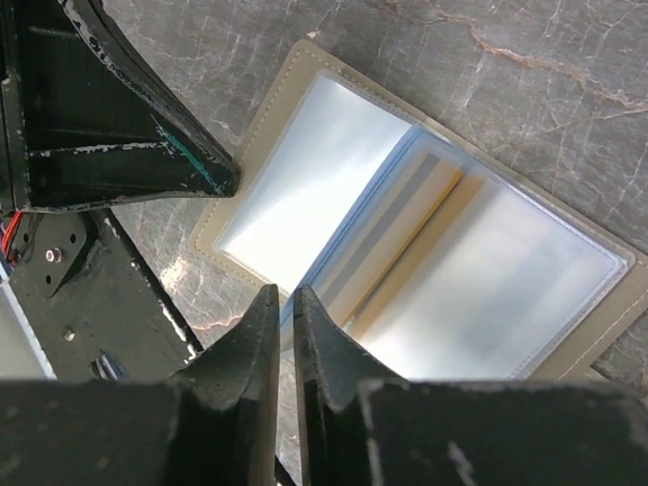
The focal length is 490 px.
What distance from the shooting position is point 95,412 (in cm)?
3.2

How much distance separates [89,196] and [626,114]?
0.628ft

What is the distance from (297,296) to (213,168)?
82 mm

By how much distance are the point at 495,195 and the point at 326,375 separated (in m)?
0.13

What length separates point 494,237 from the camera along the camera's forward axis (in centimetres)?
18.8

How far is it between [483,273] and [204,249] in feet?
0.47

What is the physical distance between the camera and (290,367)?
238mm

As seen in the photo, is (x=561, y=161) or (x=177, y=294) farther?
(x=177, y=294)

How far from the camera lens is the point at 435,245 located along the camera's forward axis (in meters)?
0.20

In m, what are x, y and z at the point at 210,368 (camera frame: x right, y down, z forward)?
(-0.019, 0.022, 0.082)

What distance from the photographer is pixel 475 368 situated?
0.636ft

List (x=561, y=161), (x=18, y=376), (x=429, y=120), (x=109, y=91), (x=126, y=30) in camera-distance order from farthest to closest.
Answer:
1. (x=18, y=376)
2. (x=126, y=30)
3. (x=429, y=120)
4. (x=561, y=161)
5. (x=109, y=91)

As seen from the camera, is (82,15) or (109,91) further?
(109,91)

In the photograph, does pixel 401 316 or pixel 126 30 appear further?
pixel 126 30

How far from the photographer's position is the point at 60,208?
6.73 inches

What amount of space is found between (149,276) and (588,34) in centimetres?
24.5

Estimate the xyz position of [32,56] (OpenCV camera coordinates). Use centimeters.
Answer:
(-9.0, -5.7, 14.3)

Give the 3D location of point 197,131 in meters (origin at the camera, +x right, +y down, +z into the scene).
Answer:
(-0.048, -0.042, 0.180)

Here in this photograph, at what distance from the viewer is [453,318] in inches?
7.75

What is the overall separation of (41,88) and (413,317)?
0.16 meters

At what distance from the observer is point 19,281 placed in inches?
13.60

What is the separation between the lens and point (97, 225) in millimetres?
308

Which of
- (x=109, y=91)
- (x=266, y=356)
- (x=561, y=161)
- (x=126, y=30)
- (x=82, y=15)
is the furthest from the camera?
(x=126, y=30)
